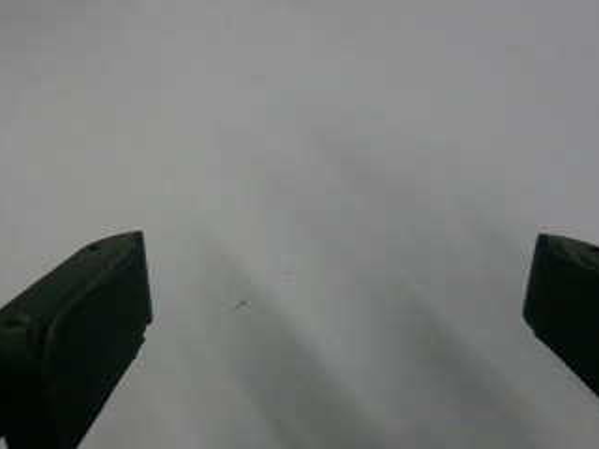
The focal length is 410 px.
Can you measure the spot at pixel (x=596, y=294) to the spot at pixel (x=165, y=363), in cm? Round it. 12 centimetres
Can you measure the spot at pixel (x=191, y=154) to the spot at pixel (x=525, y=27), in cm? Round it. 15 centimetres
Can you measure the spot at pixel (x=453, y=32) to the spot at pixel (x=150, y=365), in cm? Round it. 18 centimetres
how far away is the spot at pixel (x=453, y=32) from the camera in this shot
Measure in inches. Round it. 7 inches
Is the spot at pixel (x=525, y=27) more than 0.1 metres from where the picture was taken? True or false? true
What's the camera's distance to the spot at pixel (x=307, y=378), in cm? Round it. 12 centimetres
